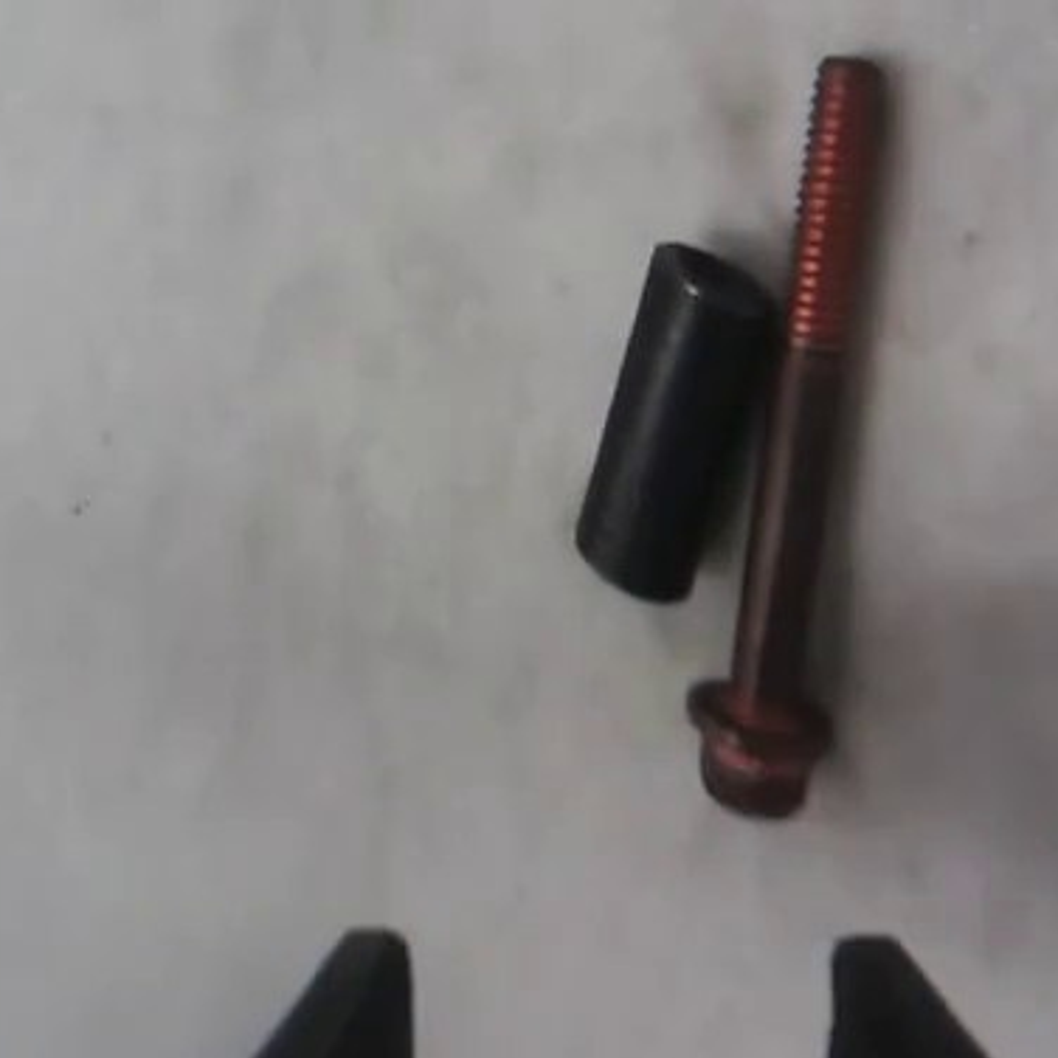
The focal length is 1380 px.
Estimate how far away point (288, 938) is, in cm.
24.2
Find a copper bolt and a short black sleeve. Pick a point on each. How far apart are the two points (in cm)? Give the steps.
Copper bolt: at (792, 420), depth ≈ 17.8 cm
Short black sleeve: at (671, 420), depth ≈ 17.9 cm
Offset in the image plane ≈ 1.6 cm
Depth offset = 17.9 - 17.8 = 0.1 cm
Total distance = √(offset in the image plane² + depth offset²) = √(1.6² + 0.1²) = 1.6 cm
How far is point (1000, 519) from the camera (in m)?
0.169
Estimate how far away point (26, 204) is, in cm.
22.6
